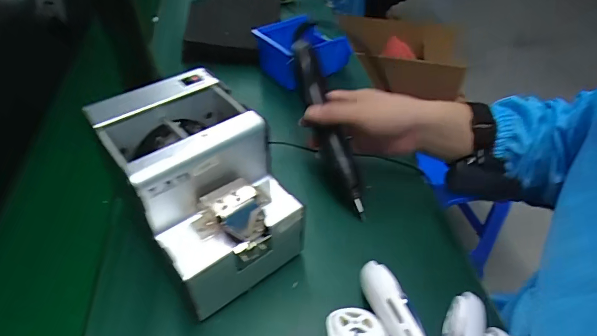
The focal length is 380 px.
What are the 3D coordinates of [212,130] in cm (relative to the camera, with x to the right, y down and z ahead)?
(-7.4, -3.2, 33.0)

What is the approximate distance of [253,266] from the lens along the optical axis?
14.11 inches

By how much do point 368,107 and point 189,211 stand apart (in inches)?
8.48

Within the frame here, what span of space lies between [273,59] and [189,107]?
26.2 centimetres

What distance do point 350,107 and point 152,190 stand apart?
225mm

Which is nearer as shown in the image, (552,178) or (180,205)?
(180,205)

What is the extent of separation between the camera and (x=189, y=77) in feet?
1.262

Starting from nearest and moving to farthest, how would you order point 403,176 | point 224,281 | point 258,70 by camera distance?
point 224,281 < point 403,176 < point 258,70

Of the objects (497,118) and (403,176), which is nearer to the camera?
(497,118)

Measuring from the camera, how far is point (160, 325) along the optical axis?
13.71 inches

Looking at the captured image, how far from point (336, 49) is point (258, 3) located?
288 millimetres

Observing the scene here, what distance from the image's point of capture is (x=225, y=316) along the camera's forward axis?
363 millimetres

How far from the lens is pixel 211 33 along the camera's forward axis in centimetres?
68.6

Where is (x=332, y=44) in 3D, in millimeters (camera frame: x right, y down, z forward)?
(54, -196, 606)

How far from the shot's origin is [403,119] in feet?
1.329

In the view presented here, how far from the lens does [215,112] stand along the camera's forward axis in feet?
1.318

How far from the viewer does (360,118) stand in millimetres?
413

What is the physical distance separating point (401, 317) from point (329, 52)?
0.434 meters

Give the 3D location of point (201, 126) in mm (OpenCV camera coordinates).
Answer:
(-103, -44, 406)

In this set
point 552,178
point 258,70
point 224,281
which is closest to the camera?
point 224,281

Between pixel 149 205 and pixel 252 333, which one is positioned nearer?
pixel 149 205

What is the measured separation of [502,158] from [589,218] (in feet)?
0.493

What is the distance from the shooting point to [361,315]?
13.44 inches
